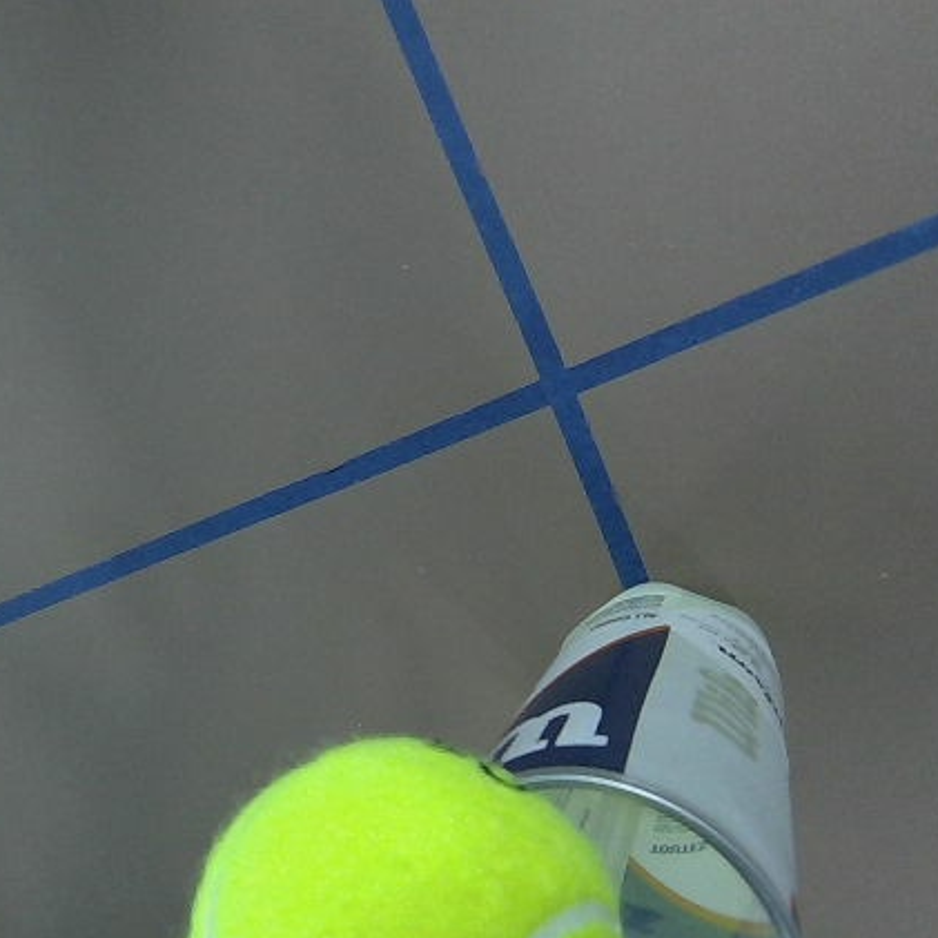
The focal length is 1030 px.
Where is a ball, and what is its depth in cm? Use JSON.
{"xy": [402, 907], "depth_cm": 13.5}
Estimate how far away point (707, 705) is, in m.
0.241
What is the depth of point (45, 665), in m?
0.477
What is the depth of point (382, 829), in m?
0.143
